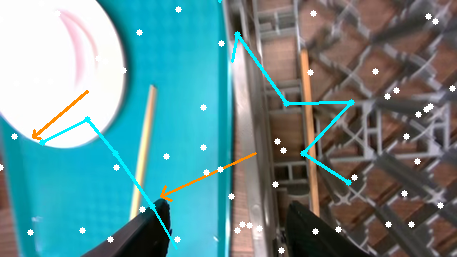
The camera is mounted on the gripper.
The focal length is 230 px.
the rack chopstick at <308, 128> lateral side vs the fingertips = Right
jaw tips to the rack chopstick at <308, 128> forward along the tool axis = 130 millimeters
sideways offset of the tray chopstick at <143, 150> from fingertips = 97 millimeters left
